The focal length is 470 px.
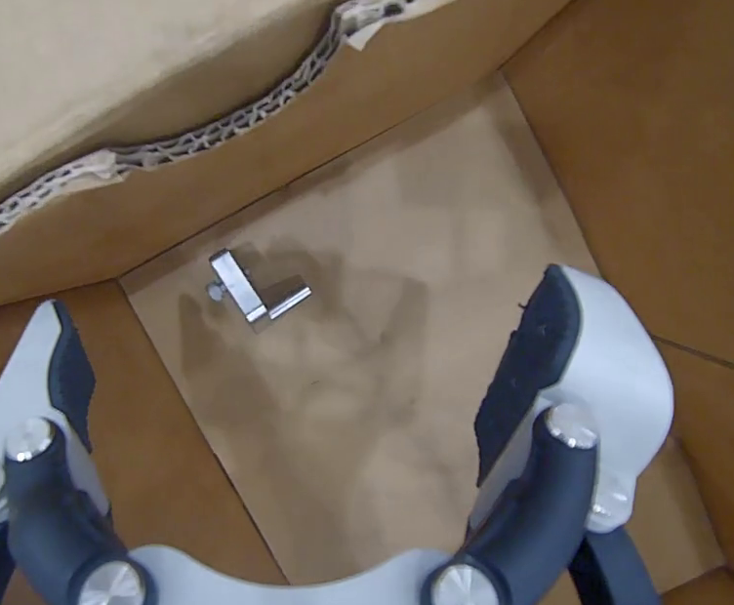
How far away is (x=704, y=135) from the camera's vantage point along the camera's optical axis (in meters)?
0.147

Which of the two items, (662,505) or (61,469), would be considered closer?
(61,469)

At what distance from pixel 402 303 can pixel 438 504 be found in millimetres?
110

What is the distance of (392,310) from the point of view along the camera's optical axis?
0.780 feet

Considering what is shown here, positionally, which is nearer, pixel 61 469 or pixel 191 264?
pixel 61 469

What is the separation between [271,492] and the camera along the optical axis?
0.251 metres

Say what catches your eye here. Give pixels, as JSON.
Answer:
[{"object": "small metal bracket", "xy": [253, 302]}]

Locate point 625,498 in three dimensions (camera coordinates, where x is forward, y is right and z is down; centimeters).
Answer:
(8.0, 4.2, 3.2)

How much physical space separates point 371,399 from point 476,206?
110 millimetres

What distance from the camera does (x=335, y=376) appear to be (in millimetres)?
242

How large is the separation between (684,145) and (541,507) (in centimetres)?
14.2

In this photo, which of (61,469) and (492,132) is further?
(492,132)

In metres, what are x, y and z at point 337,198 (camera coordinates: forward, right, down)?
(0.227, -0.016, -0.051)

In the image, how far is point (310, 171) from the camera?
0.217 meters

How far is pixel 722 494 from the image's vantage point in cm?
24.7

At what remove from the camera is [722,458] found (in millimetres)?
235

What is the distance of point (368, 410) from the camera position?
0.806 feet

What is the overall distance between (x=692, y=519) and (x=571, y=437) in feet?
0.838
